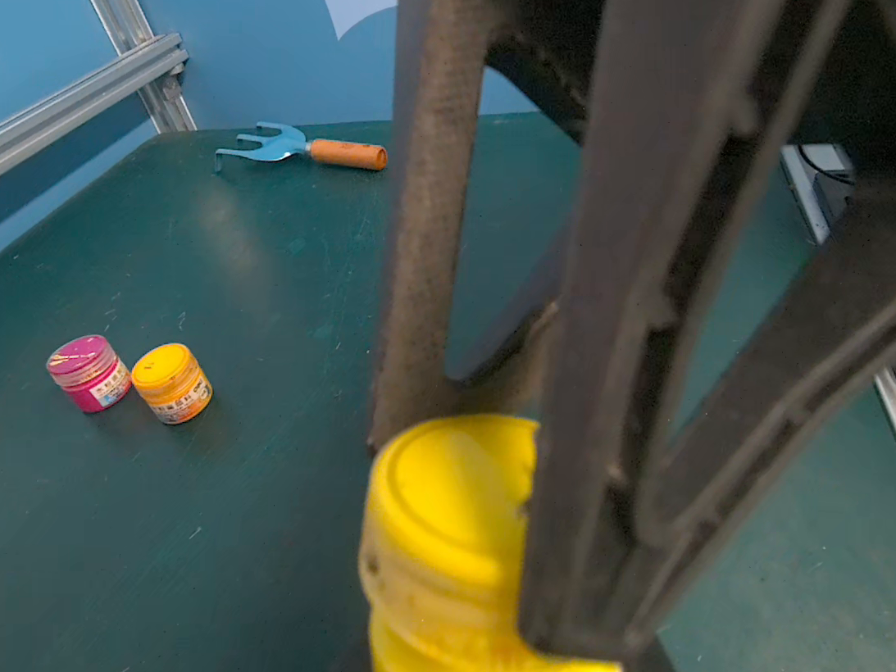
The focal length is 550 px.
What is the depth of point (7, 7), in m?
0.517
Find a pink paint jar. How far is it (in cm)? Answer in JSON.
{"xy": [86, 365], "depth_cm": 32.6}
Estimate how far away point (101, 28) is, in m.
0.604
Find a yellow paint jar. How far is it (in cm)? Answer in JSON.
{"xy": [441, 556], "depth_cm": 6.3}
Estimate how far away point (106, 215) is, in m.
0.523
